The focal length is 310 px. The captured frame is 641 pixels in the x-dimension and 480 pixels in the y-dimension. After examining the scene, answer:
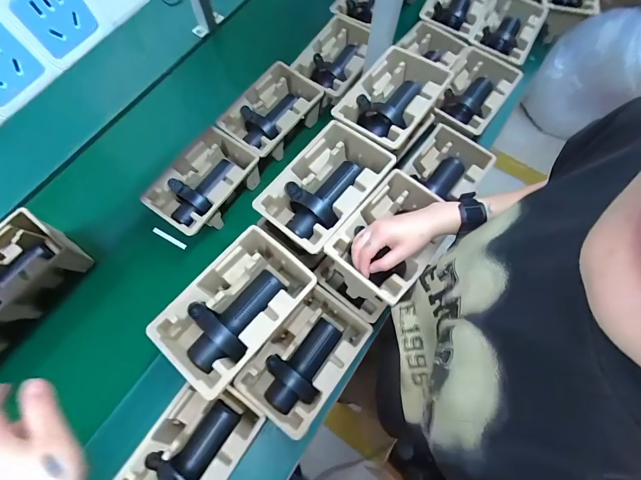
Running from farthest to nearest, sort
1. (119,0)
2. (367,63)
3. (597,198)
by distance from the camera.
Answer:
(367,63), (597,198), (119,0)

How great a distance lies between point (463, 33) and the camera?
0.800 metres

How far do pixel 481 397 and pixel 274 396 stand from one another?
40.5cm

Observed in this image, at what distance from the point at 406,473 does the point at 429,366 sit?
2.627 ft

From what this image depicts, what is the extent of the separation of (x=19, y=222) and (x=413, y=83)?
2.782 feet

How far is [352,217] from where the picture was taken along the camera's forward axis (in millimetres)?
512

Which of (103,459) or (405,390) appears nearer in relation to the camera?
(405,390)

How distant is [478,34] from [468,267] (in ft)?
2.650

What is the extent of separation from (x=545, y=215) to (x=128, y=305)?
95.3cm

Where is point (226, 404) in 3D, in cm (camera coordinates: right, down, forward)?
(-16.9, 29.8, 56.8)

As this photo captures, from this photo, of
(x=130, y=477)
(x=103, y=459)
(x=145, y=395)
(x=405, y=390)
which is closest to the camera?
(x=405, y=390)

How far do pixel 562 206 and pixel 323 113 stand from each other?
0.679 meters

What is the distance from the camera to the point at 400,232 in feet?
1.465

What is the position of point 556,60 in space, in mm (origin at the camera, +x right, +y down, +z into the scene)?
(1077, -820, 1435)

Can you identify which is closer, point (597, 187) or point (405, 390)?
point (597, 187)

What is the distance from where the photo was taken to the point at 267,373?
0.585 metres

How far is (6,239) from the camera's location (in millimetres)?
633

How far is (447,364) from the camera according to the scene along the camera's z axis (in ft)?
0.972

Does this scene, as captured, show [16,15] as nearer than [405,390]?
Yes

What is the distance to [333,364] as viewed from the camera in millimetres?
551

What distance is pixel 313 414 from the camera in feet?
1.714

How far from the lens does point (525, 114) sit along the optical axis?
1.628 m

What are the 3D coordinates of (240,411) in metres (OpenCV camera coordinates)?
(-0.145, 0.311, 0.569)
